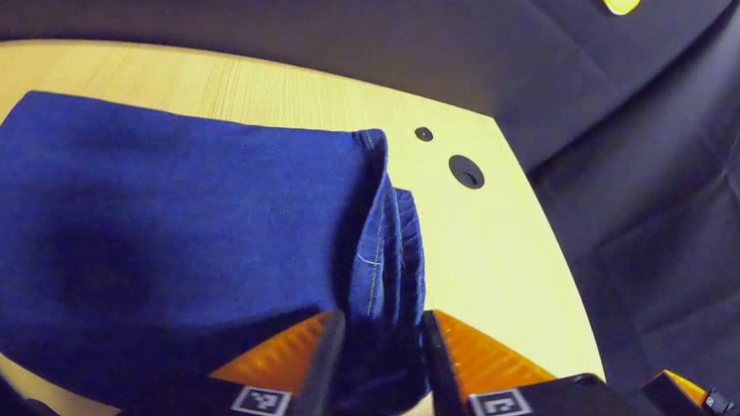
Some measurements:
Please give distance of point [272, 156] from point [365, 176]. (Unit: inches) Approx. 2.7 inches.
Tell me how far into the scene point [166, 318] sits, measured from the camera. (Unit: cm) Approx. 12.1 centimetres.
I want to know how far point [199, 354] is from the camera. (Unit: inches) Approx. 4.7 inches.
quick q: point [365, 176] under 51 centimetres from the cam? Yes.
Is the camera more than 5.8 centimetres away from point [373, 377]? Yes.
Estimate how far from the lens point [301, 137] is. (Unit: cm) Approx. 22.4 centimetres.
